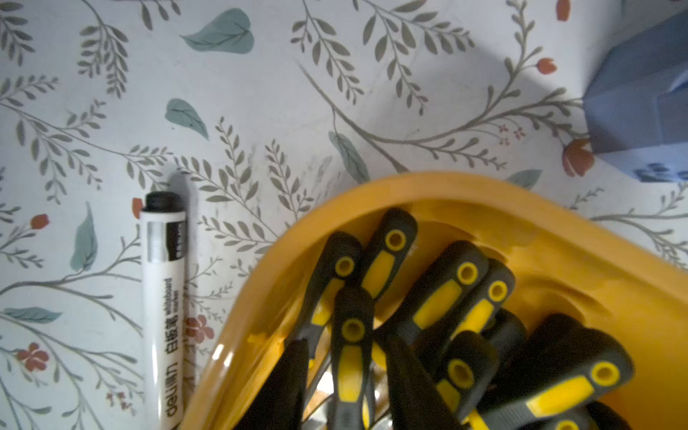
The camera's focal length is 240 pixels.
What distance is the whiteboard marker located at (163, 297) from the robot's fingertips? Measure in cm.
8.3 centimetres, roughly.
